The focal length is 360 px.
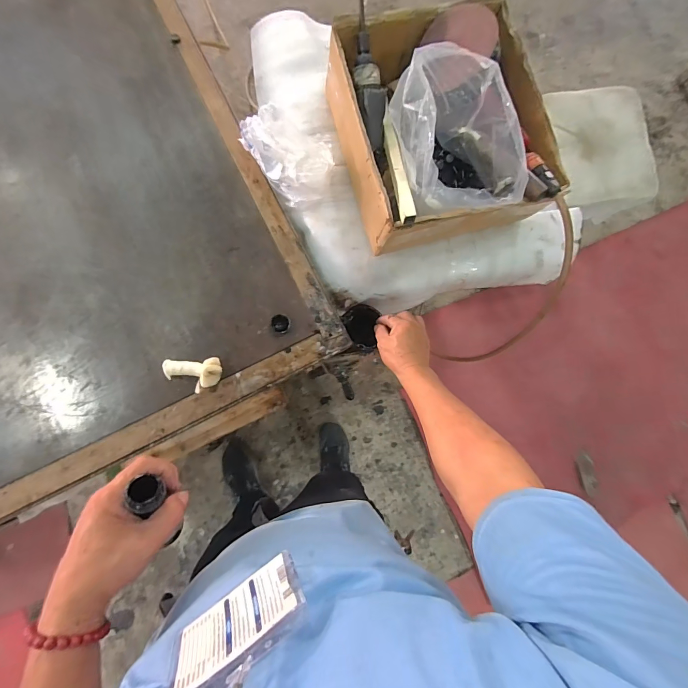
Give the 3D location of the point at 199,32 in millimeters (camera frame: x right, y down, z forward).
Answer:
(-515, -1115, 1298)

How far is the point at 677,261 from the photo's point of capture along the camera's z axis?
140.6cm

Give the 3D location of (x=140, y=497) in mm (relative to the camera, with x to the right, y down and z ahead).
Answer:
(-169, 128, 301)

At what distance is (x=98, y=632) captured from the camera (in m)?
0.293

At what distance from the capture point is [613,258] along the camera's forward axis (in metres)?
1.388

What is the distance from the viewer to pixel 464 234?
608 millimetres

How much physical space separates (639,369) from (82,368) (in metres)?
1.702

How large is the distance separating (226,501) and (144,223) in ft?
3.053

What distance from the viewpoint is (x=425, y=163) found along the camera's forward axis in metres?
0.476

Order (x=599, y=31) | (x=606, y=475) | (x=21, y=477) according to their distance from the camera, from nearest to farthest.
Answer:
1. (x=21, y=477)
2. (x=606, y=475)
3. (x=599, y=31)

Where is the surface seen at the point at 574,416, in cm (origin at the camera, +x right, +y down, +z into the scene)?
(84.7, 26.5, 133.0)

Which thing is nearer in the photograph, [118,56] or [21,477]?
[21,477]

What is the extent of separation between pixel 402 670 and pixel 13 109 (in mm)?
848

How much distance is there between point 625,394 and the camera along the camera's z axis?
53.19 inches

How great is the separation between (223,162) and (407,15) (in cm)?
34.9

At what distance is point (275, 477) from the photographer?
1229mm

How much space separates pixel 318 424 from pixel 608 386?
1.073 meters

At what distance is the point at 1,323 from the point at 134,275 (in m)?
0.192

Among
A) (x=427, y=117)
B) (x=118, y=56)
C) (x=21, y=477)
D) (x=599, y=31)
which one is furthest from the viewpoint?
(x=599, y=31)

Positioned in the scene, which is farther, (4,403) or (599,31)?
(599,31)

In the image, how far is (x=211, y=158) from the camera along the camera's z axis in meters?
0.601

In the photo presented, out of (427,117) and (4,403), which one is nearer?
(427,117)

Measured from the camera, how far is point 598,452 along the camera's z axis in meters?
1.325
